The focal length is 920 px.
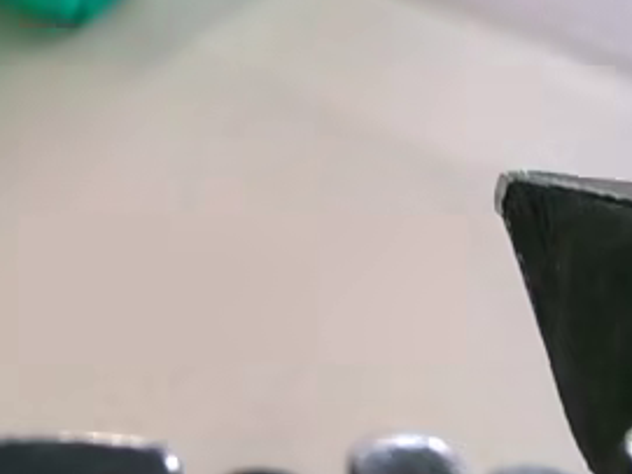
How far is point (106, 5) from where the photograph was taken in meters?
0.253

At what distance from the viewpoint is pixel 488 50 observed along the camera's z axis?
257 millimetres

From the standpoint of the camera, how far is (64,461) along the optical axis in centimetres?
5.3

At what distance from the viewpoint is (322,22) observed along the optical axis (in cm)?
26.0

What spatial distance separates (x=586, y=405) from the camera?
9.1 cm

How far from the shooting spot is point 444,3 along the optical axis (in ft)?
0.885

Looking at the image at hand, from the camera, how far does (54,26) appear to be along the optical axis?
0.827 ft

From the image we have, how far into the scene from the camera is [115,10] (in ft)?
0.845
